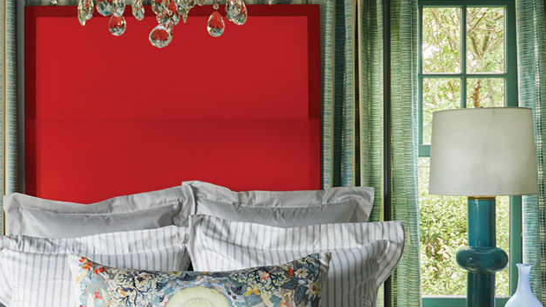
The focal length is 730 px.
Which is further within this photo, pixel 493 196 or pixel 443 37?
pixel 443 37

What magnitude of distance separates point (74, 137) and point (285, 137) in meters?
0.94

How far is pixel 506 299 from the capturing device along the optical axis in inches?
141

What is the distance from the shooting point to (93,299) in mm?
2195

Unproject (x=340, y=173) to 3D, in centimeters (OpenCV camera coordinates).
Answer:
(30, 9, 332)

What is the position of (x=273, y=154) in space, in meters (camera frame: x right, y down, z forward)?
(0.00, 0.00, 3.29)

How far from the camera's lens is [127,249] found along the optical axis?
2.58m

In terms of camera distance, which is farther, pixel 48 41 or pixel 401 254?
pixel 48 41

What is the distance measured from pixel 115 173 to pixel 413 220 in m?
1.33

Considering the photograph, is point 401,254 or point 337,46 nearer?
point 401,254

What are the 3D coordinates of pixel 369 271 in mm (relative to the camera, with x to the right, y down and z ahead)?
(329, 412, 2581)

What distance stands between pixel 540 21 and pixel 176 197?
1.78 metres

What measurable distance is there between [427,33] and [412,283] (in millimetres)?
1189

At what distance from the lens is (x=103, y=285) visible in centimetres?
220

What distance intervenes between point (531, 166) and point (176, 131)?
1.46 m

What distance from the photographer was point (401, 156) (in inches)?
130

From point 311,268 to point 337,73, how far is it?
1.26m

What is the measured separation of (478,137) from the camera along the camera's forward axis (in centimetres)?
291

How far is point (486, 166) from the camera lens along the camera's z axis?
2.90 m

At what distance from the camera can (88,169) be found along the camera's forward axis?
10.4ft

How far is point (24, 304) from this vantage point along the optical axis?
238 centimetres
